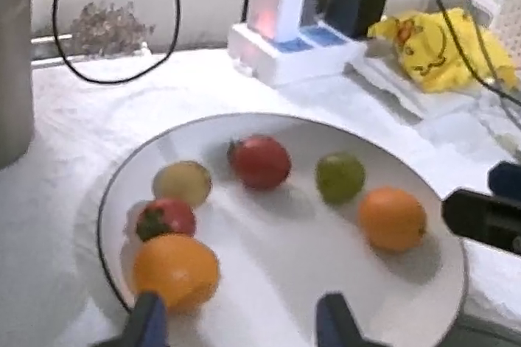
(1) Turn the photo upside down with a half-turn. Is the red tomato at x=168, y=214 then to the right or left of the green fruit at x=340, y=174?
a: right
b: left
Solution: a: right
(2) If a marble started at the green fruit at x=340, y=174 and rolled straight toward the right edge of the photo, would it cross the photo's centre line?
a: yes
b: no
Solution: b: no
